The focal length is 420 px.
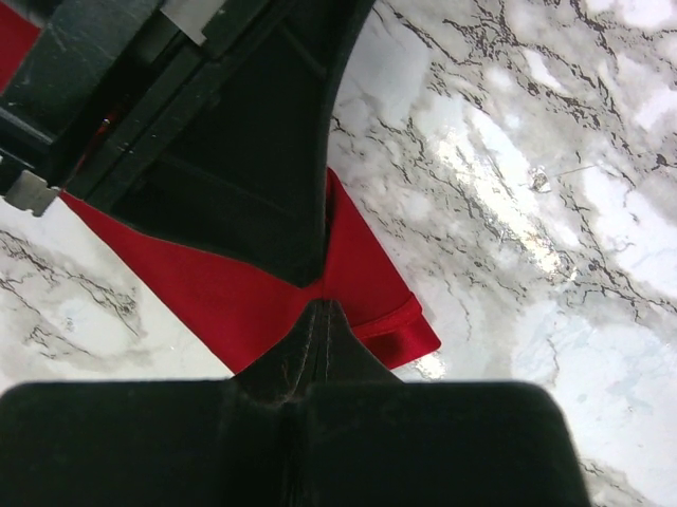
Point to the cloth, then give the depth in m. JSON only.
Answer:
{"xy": [238, 301], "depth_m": 0.171}

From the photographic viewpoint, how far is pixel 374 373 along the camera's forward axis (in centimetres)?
8.3

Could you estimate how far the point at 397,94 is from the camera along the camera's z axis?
148 mm

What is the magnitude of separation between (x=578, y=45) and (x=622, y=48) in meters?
0.015

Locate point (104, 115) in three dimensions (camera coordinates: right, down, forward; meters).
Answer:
(-0.050, -0.029, 0.086)

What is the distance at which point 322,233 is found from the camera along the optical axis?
14.1 centimetres

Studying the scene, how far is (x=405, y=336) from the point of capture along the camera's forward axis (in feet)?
0.571

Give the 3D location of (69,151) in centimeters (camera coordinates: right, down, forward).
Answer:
(-5.5, -2.1, 8.3)

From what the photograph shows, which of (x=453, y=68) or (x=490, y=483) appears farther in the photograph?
(x=453, y=68)

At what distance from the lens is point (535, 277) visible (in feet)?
0.543

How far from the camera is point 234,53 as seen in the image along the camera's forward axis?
8.1cm

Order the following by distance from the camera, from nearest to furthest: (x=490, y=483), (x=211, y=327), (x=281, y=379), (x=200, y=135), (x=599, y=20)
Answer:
(x=490, y=483) < (x=281, y=379) < (x=200, y=135) < (x=599, y=20) < (x=211, y=327)

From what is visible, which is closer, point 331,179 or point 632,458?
point 331,179

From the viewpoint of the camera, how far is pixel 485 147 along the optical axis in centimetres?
15.2

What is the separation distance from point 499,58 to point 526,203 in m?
0.053

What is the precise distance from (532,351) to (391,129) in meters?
0.110

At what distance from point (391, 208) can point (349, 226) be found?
18 millimetres

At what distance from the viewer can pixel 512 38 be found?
140mm
